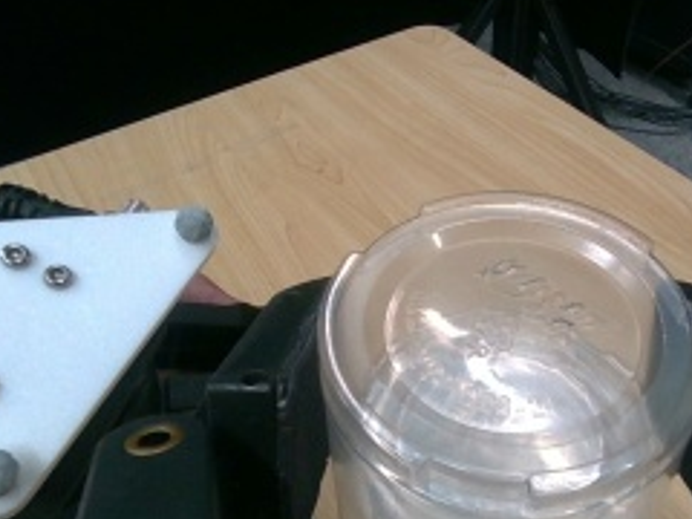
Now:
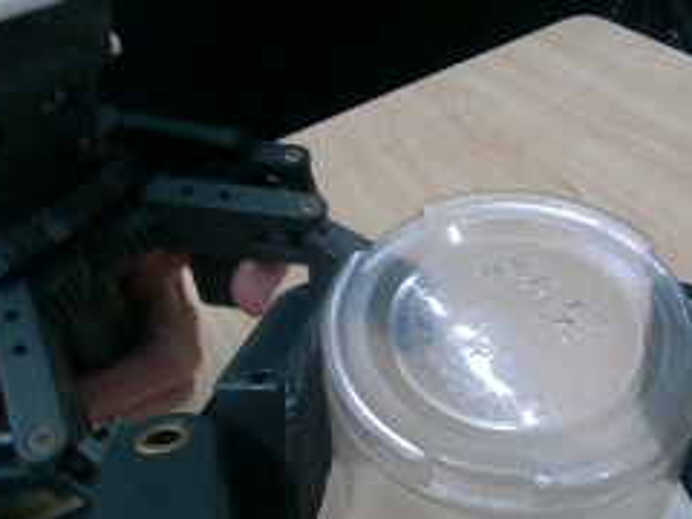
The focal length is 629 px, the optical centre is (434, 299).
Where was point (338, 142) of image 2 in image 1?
[138, 155]
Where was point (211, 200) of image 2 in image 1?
out of view
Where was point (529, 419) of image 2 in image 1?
moved
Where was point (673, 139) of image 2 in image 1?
[503, 177]
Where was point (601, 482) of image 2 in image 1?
moved
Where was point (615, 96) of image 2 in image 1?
[450, 122]
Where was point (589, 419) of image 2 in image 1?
moved
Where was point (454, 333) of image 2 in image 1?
moved
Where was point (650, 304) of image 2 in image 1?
moved
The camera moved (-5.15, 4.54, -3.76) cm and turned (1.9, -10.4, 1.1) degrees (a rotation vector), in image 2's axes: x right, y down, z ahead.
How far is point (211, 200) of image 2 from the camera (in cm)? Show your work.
Same point in image 1: out of view, so can't triangulate
Estimated depth ≈ 16.7 cm
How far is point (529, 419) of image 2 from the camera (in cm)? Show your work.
Same point in image 1: it moved, so can't triangulate
Estimated depth ≈ 7.0 cm
